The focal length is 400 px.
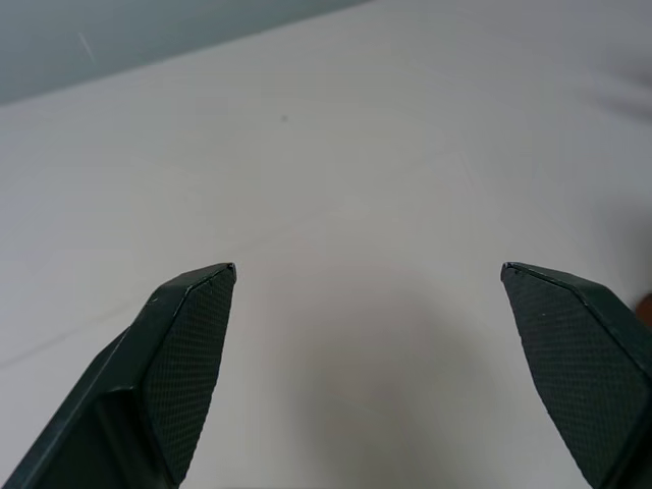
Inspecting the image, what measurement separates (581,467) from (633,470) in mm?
11

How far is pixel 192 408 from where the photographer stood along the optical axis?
0.073 meters

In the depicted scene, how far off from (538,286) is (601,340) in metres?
0.022

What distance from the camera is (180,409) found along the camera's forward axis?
0.226 feet

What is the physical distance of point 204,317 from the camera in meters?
0.081

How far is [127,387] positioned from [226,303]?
0.040 meters

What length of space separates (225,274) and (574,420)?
0.077 meters

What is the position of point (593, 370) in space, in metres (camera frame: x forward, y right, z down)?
(0.068, 0.046, 0.021)

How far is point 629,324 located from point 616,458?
2.1cm

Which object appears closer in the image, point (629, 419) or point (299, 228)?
point (629, 419)

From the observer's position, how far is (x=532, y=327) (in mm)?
89

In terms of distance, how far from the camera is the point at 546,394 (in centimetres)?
8.2

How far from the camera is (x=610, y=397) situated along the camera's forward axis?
6.4 cm

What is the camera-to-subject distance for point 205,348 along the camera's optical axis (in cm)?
8.1

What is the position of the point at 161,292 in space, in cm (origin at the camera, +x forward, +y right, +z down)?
(7.6, -3.1, 0.9)

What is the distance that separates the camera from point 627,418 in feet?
0.199

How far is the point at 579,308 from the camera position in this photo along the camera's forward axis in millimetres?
72

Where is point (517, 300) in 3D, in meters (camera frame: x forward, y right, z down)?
(0.096, 0.046, 0.013)
